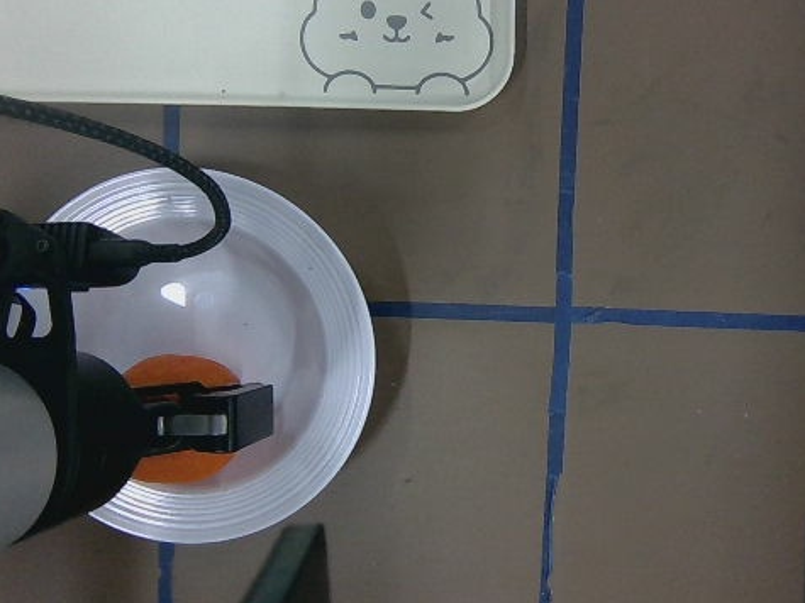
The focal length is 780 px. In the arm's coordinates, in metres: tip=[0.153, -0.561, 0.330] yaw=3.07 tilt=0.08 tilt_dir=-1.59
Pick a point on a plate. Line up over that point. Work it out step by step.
Plate: pixel (324, 341)
Going straight down, the gripper lands at: (527, 339)
Offset right in the picture ≈ -0.122 m
Offset up in the picture ≈ 0.004 m
Picture right, in the arm's axes = (cos(yaw), sin(yaw)) = (cos(3.07), sin(3.07)) = (-0.997, 0.072)
Picture up, in the arm's axes = (-sin(yaw), cos(yaw)) = (-0.072, -0.997)
Move = offset right × picture right + offset up × picture up = -0.122 × (-0.997, 0.072) + 0.004 × (-0.072, -0.997) = (0.121, -0.013) m
Target = tip + move = (0.153, -0.561) + (0.121, -0.013) = (0.274, -0.574) m
Distance to move = √(0.121² + (-0.013)²) = 0.122 m
Already lined up (within 0.02 m)? 0.122 ≥ 0.02, so no
